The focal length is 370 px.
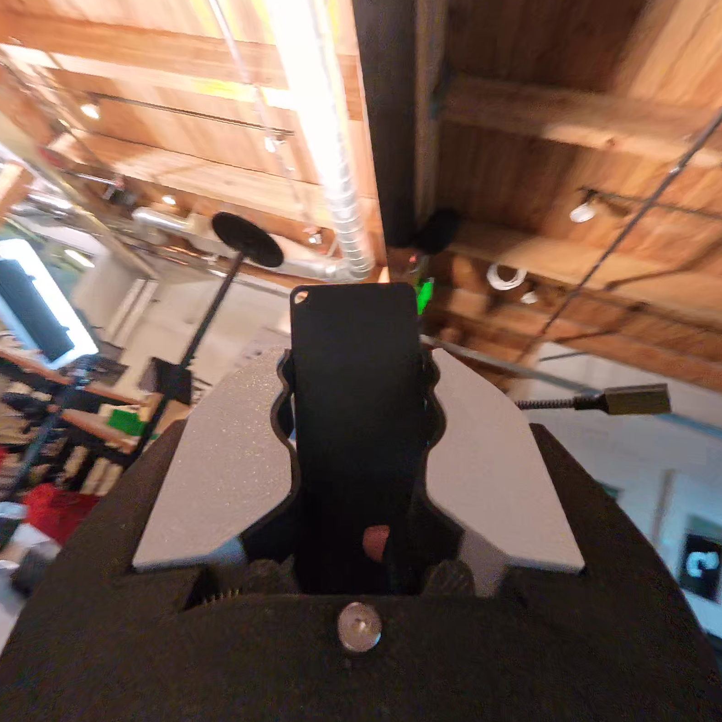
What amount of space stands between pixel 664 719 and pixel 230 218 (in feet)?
6.505

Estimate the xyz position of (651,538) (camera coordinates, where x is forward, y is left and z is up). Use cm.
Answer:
(400.5, -320.2, -197.1)

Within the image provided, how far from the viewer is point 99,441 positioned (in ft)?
6.957

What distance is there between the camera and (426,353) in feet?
0.401

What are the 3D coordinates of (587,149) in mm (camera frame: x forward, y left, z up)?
(2422, -1456, 1354)

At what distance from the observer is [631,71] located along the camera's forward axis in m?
1.975

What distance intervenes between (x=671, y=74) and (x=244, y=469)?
284.6cm

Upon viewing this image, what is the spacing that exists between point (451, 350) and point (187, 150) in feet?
12.464

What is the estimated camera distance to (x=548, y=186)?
276.8 centimetres

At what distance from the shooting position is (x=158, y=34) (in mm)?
2838

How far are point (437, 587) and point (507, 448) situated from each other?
0.125 ft

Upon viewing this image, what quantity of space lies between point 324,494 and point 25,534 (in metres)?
0.945

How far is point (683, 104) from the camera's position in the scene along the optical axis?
200.9 cm

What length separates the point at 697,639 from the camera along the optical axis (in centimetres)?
5.1

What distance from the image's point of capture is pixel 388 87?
1655 mm

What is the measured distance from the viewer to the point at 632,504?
4154 millimetres

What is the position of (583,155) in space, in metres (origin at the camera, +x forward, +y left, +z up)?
(2.471, -1.459, 1.343)
